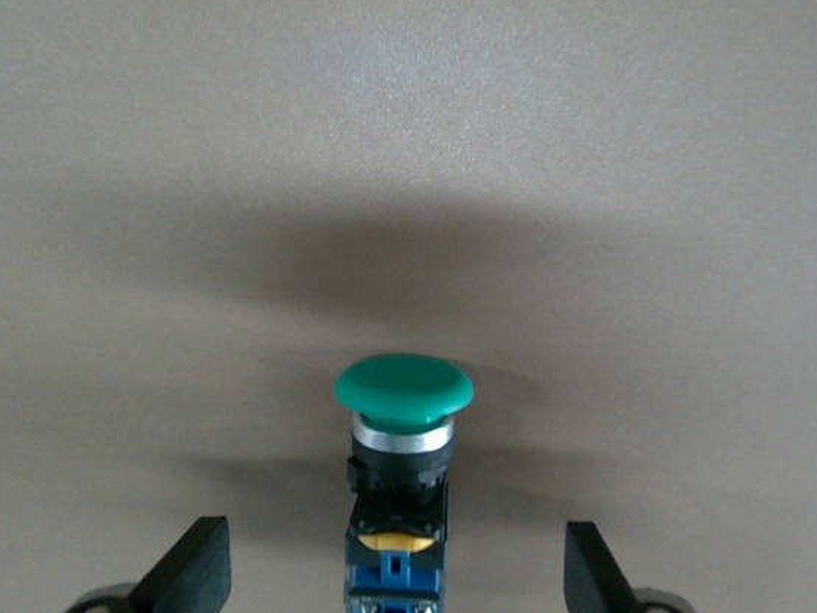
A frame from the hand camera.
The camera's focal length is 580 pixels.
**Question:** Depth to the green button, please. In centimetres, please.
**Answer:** 15.9 cm

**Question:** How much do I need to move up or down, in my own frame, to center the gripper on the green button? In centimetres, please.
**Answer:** up 4.2 cm

